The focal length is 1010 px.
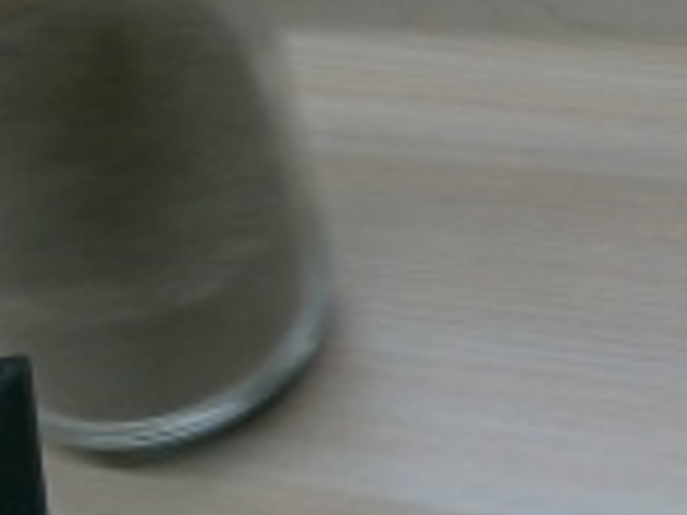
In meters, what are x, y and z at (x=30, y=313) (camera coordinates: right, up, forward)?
(-0.047, -0.009, 0.158)

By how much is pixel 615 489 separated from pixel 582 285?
0.050 metres

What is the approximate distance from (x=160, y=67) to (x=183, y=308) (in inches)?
1.54

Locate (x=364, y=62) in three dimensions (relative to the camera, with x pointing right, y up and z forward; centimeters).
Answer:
(0.6, 5.1, 27.2)

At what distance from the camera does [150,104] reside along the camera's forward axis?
0.465 ft

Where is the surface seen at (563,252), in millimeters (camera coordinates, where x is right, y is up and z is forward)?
(46, 1, 206)

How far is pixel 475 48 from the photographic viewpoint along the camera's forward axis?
271 millimetres

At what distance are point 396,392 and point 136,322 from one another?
0.167 feet

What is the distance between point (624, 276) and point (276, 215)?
0.246 ft

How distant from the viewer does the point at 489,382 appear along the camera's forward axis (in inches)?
7.22

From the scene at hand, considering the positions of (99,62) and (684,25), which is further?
(684,25)

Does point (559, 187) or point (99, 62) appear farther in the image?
point (559, 187)

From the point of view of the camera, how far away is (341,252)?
8.50 inches

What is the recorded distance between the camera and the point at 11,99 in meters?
0.134

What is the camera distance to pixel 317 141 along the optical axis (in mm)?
248

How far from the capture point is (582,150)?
0.760 ft

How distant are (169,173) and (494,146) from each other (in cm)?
10.8

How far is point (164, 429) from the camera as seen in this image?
0.173 metres

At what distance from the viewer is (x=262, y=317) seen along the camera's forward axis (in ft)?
0.562

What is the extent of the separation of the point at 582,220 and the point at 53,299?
0.366 ft
